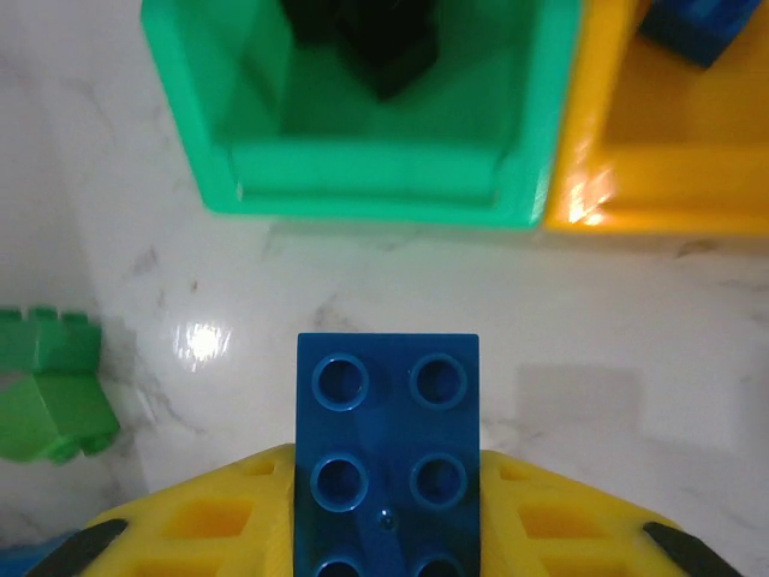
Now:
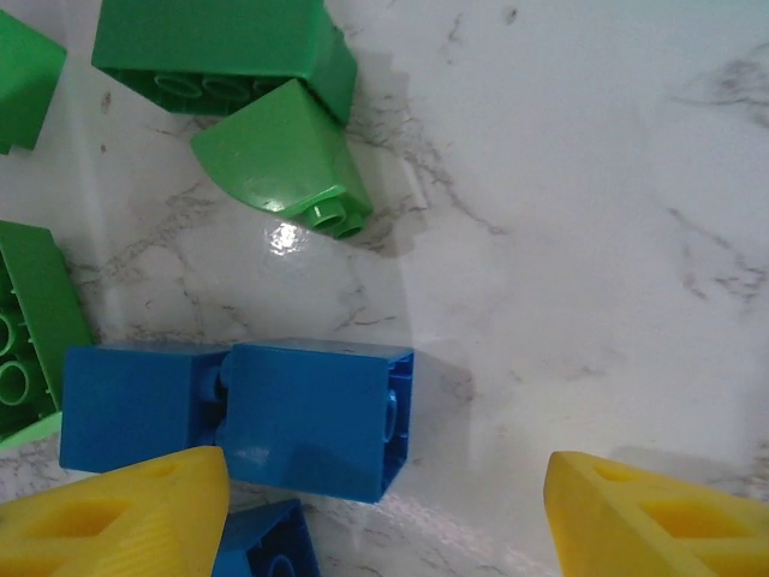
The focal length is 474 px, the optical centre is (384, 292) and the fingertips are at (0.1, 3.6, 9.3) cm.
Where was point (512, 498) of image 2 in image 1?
out of view
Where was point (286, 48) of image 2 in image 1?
[21, 350]
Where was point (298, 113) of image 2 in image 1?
[32, 395]
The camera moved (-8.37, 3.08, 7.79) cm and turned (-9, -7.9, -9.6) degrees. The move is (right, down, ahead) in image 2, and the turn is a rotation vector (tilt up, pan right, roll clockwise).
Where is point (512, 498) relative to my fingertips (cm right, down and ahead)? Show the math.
Match in image 1: out of view, so can't triangulate
Estimated depth ≈ 12.4 cm
Right of the camera = (x - centre x) * depth / focal length = (512 - 384) * 12.4 / 474 = 3.3 cm
Down from the camera = (y - centre y) * depth / focal length = (498 - 292) * 12.4 / 474 = 5.4 cm
From the fingertips = (right, down, depth) - fingertips = (3.3, 5.4, 12.4) - (0.1, 3.6, 9.3) = (3.2, 1.8, 3.1) cm
Between the fingers? no
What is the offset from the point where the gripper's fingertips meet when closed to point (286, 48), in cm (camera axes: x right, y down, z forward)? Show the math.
Match in image 1: (21, 350)
Lens distortion: small
Corrected for the turn = (21, 350) rotated by (9, 7.9, 9.6) degrees = (116, 223)
Parallax in y = 223 - 48 = 175 px
Pixels from centre = 223 - 292 = -69 px
Depth = (focal length * move down - pixels from centre * move ahead) / parallax = (474 * 3.08 - (-69) * 7.79) / 175 = (1459.92 - (-537.51)) / 175 = 1997.43 / 175 = 11.4 cm
Right of the camera = (x - centre x) * depth / focal length = (286 - 384) * 11.4 / 474 = -2.4 cm
Down from the camera = (y - centre y) * depth / focal length = (48 - 292) * 11.4 / 474 = -5.9 cm
From the fingertips = (right, down, depth) - fingertips = (-2.4, -5.9, 11.4) - (0.1, 3.6, 9.3) = (-2.5, -9.5, 2.1) cm
Between the fingers? no
